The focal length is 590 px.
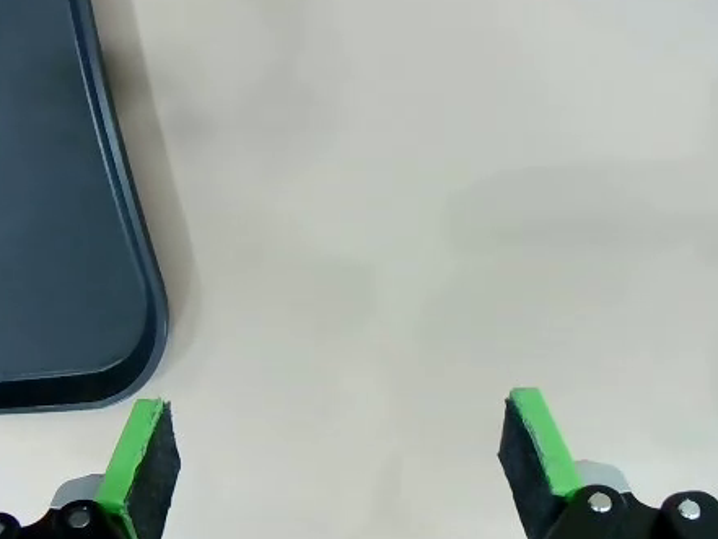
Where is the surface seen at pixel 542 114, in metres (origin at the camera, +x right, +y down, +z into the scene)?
(0.077, -0.064, 0.232)

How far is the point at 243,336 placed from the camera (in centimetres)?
27.1

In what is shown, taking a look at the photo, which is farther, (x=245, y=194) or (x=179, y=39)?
(x=245, y=194)

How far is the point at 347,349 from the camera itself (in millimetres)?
273

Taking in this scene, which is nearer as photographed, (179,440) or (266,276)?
(266,276)

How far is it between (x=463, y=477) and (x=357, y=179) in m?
0.170

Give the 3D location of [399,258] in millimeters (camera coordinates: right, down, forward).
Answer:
(18, -5, 256)

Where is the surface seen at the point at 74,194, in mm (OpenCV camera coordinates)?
(-128, -33, 244)

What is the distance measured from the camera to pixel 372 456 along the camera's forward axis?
0.296 metres

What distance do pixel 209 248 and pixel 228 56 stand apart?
84 mm

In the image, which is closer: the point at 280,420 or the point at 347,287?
the point at 347,287

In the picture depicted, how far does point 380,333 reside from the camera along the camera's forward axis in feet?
0.884

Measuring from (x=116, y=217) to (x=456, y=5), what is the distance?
0.563 feet

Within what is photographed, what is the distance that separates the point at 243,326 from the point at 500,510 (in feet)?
0.589

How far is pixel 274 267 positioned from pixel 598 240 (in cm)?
14.6

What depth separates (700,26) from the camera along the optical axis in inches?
8.45

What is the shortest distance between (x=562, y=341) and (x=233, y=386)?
16.1 cm

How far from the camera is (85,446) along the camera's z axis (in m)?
0.300

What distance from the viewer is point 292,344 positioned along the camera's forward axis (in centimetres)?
27.2

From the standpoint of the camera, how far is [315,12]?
0.218m

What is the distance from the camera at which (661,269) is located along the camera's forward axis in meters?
0.257
